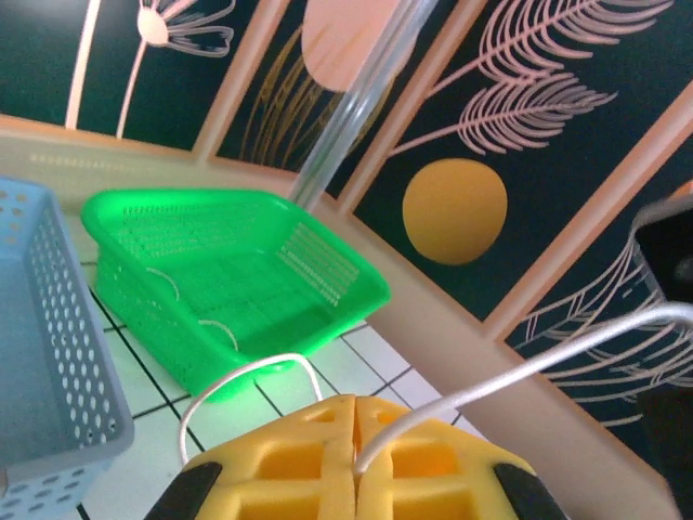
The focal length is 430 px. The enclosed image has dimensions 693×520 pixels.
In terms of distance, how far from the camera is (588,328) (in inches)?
24.58

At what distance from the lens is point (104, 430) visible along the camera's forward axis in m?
0.275

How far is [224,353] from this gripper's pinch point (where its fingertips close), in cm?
26.7

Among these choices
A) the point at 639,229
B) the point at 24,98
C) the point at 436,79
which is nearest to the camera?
the point at 639,229

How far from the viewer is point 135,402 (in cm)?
37.1

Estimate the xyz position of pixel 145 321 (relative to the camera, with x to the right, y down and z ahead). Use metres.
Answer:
(-0.185, 0.055, 0.397)

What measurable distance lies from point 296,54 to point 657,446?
0.629 m

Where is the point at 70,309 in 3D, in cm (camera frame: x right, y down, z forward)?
(-21.6, 3.7, 33.5)

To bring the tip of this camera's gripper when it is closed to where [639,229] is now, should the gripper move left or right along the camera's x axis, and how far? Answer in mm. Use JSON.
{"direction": "right", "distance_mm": 101}

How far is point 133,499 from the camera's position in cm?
30.7

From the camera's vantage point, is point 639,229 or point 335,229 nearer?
point 639,229

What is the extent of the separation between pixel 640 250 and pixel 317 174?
70.7 centimetres

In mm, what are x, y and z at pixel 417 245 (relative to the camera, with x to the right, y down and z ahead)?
(128, -30, 755)

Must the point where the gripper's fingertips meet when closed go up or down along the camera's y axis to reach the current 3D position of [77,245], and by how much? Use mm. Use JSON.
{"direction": "up", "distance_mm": 54}

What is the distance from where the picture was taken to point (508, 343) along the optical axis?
0.684 meters

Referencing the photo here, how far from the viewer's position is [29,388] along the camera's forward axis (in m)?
0.326

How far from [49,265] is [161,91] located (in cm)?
25.4

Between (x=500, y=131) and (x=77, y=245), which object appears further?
(x=500, y=131)

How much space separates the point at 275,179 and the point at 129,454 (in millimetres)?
545

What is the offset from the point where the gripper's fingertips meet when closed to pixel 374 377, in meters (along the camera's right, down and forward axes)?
(0.041, 0.129, 0.512)

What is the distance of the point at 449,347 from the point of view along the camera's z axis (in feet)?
2.403

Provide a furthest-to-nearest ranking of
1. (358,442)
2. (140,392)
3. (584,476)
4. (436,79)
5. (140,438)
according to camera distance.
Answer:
(436,79), (584,476), (140,392), (140,438), (358,442)

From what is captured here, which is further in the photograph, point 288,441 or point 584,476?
point 584,476

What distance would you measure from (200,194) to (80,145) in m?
0.141

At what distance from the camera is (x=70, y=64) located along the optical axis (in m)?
0.426

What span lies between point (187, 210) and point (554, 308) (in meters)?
0.543

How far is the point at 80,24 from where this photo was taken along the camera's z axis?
41.1 centimetres
